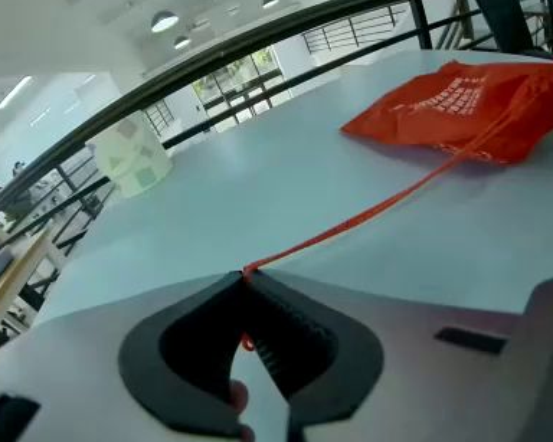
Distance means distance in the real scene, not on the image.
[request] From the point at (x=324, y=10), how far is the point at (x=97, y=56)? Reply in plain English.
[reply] approx 4.587 m
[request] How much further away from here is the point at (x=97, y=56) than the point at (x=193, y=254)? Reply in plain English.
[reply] Just about 2.147 m.
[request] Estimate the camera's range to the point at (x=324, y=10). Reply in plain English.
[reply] Depth: 0.536 m.
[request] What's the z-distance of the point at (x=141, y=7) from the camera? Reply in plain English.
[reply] 2.444 m or so.
